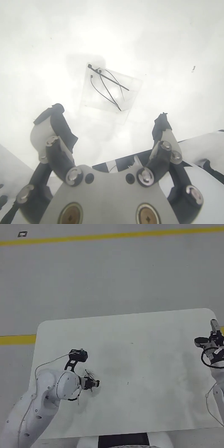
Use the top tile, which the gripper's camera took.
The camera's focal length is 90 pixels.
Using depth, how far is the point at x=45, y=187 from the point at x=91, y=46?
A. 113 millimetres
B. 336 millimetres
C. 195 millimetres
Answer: C
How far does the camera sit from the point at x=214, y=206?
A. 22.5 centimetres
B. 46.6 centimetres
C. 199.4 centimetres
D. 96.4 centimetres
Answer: A
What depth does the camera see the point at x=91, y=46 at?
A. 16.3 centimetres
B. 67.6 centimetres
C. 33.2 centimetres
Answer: A
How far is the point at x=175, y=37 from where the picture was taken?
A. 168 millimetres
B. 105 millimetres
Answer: A
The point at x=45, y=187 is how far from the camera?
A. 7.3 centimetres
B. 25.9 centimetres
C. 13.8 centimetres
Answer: A
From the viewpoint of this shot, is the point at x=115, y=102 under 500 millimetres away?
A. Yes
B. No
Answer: A
